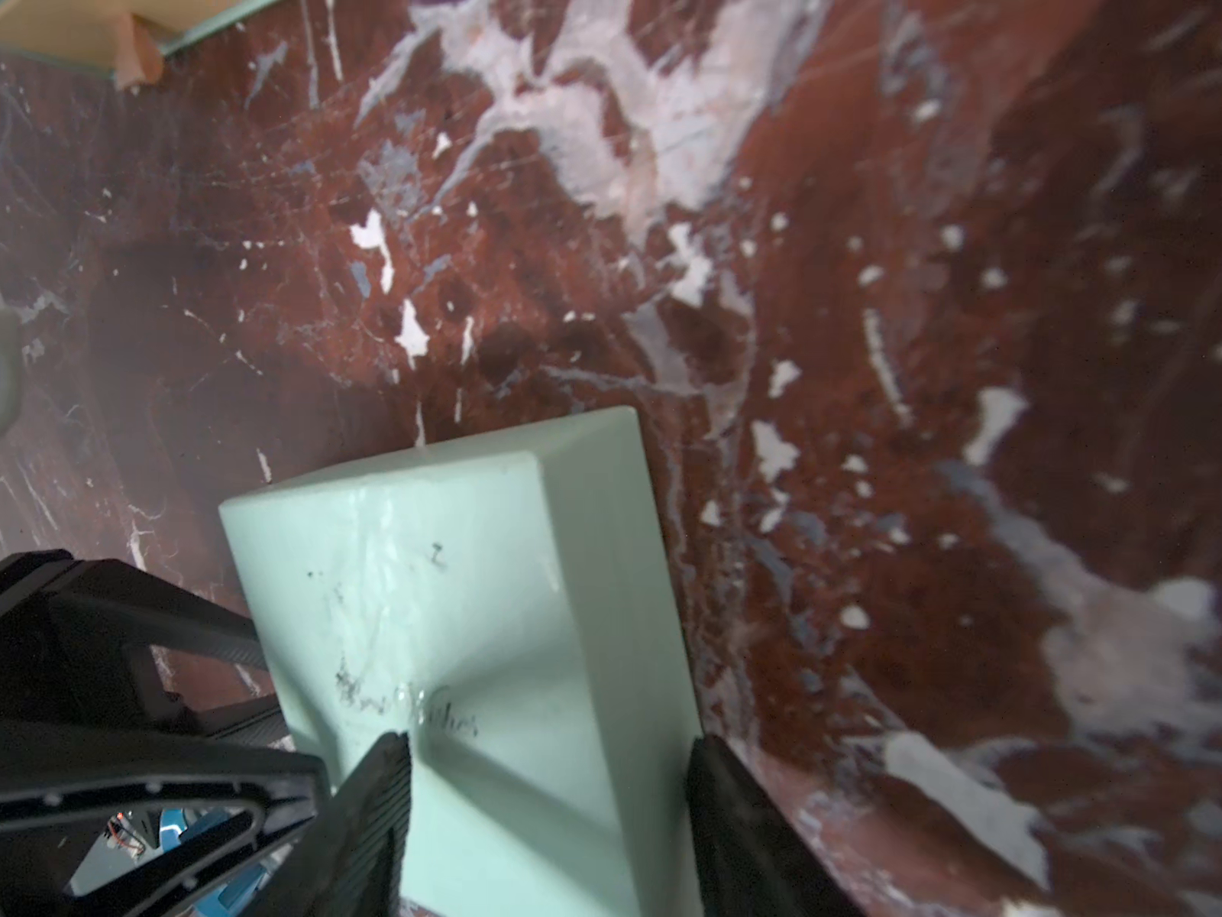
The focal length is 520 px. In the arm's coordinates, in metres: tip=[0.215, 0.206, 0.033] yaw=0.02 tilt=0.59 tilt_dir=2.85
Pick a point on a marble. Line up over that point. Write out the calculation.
Marble: pixel (908, 240)
Going straight down, the gripper lands at: (547, 755)
Error right in the picture: about 0.042 m
Error up in the picture: about 0.083 m
Picture right, in the arm's axes = (cos(yaw), sin(yaw)) = (cos(0.02), sin(0.02)) = (1.000, 0.020)
Picture up, in the arm's axes = (-sin(yaw), cos(yaw)) = (-0.020, 1.000)
Move = error right * picture right + error up * picture up = 0.042 * (1.000, 0.020) + 0.083 * (-0.020, 1.000) = (0.040, 0.084) m
Target = tip + move = (0.215, 0.206) + (0.040, 0.084) = (0.255, 0.290) m
Length of the move = sqrt(0.040^2 + 0.084^2) = 0.093 m
Lined up before moving (within 0.02 m)? 0.093 >= 0.02, so no
